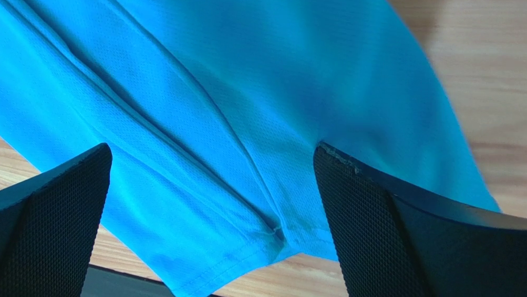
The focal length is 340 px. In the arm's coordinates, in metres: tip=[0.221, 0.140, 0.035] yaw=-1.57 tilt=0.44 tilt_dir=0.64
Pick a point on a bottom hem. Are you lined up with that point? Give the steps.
Bottom hem: at (231, 249)
Spot straight below the gripper: (226, 121)
Error right in the image ~ 0.003 m
Error up in the image ~ -0.101 m
Image right, in the arm's axes = (cos(yaw), sin(yaw)) = (cos(-1.57), sin(-1.57)) = (0.001, -1.000)
Image up, in the arm's axes = (-sin(yaw), cos(yaw)) = (1.000, 0.001)
Move = error right * image right + error up * image up = 0.003 * (0.001, -1.000) + (-0.101) * (1.000, 0.001) = (-0.101, -0.003) m
Target = tip + move = (0.221, 0.140) + (-0.101, -0.003) = (0.120, 0.137) m
Length of the move = sqrt((-0.101)**2 + (-0.003)**2) = 0.101 m
Lined up (within 0.02 m)? 0.101 >= 0.02, so no
